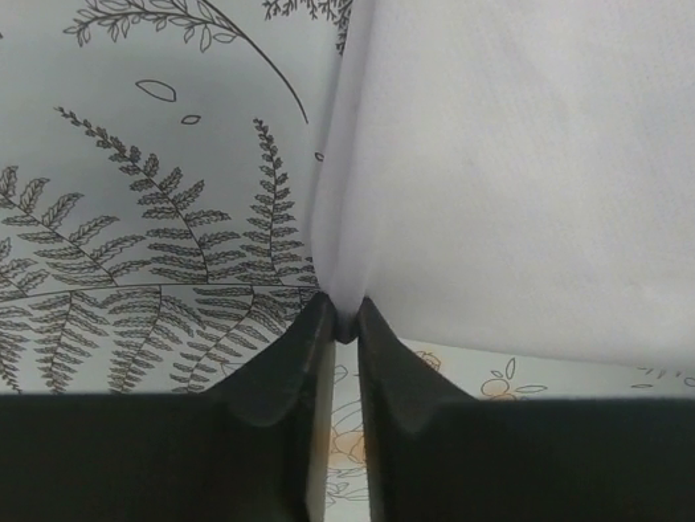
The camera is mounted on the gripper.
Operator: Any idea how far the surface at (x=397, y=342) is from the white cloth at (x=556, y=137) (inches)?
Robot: 2.6 inches
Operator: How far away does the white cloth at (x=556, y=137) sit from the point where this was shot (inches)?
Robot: 4.9 inches
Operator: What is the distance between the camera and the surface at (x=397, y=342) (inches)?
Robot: 4.1 inches
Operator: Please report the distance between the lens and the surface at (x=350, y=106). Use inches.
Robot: 4.6 inches
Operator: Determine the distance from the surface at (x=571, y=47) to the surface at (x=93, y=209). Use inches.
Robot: 4.7 inches
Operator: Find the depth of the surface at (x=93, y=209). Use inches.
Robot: 5.0 inches
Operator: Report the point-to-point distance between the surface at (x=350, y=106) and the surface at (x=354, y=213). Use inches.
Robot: 1.1 inches
